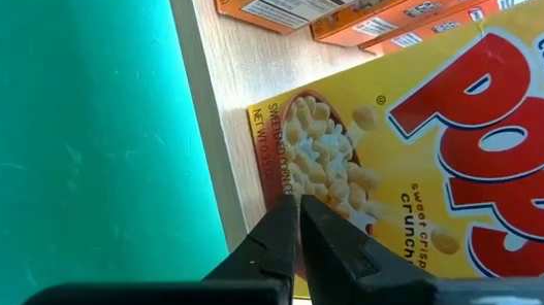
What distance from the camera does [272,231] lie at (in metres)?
0.078

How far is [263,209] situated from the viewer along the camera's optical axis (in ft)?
0.416

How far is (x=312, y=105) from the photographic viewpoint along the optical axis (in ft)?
0.367

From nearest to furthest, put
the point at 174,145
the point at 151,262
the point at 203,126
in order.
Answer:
the point at 203,126, the point at 151,262, the point at 174,145

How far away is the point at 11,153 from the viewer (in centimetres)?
19.1

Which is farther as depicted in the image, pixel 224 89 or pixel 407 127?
pixel 224 89

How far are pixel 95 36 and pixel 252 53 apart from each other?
0.162 metres

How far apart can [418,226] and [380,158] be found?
0.021 metres

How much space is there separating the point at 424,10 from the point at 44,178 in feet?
0.768

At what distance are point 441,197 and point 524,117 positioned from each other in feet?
0.086

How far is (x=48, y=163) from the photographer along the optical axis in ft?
0.670

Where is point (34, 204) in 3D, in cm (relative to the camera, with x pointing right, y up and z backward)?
(-13.9, -3.1, -19.5)

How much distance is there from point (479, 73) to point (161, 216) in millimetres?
234

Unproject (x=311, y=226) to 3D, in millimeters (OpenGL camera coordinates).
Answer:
(10, -18, -84)

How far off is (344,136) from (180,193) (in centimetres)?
20.1

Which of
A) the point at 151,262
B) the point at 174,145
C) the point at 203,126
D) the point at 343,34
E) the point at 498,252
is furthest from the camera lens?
the point at 174,145

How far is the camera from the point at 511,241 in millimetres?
78

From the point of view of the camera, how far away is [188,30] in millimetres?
121

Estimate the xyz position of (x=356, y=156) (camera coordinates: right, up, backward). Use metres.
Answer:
(0.026, -0.001, -0.102)

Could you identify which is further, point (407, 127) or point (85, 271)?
point (85, 271)

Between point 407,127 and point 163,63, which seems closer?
point 407,127

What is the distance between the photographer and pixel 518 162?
3.04 inches

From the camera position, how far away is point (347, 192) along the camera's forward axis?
0.105 meters
